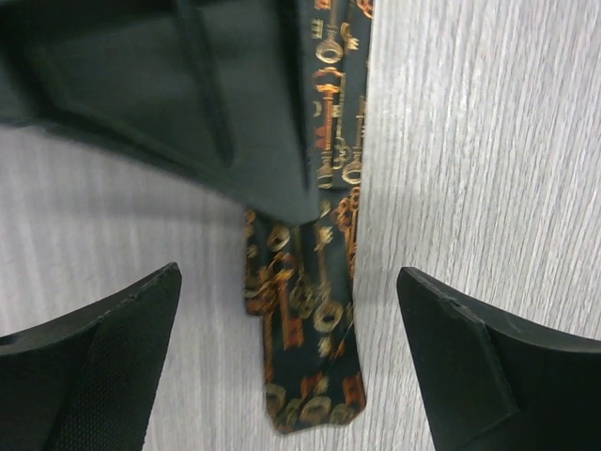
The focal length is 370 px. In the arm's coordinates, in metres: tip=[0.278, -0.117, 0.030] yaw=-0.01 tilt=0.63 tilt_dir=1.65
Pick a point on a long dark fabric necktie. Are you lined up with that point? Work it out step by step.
Long dark fabric necktie: pixel (299, 267)
Going straight down, the gripper lands at: (293, 272)
Error right in the image ≈ 0.003 m
Error up in the image ≈ 0.007 m
Image right, in the arm's axes = (cos(yaw), sin(yaw)) = (cos(-0.01), sin(-0.01)) = (1.000, -0.010)
Image up, in the arm's axes = (-sin(yaw), cos(yaw)) = (0.010, 1.000)
Move = error right × image right + error up × image up = 0.003 × (1.000, -0.010) + 0.007 × (0.010, 1.000) = (0.003, 0.007) m
Goal = tip + move = (0.278, -0.117) + (0.003, 0.007) = (0.281, -0.110) m
Distance to move = √(0.003² + 0.007²) = 0.008 m
Lined up (within 0.02 m)? 0.008 < 0.02, so yes
